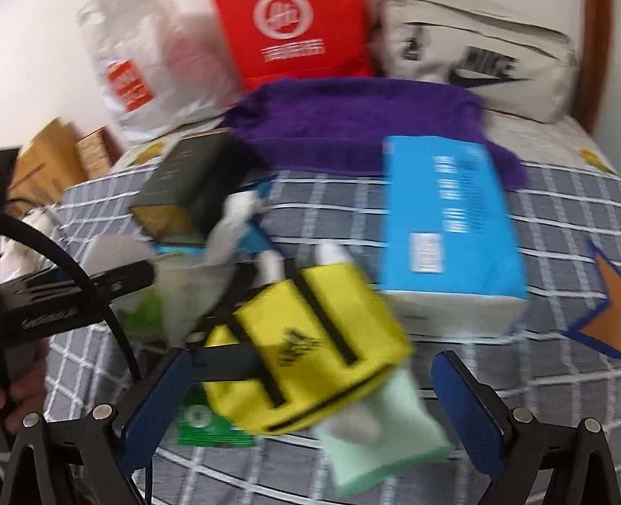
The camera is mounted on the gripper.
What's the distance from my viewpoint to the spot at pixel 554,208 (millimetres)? 215 mm
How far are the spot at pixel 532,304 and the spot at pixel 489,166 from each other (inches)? 4.4 in
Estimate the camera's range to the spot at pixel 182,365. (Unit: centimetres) 9.7 cm
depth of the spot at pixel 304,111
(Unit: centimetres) 39.8 cm
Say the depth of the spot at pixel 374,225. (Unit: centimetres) 24.7 cm
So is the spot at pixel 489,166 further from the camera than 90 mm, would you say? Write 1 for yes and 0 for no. 1
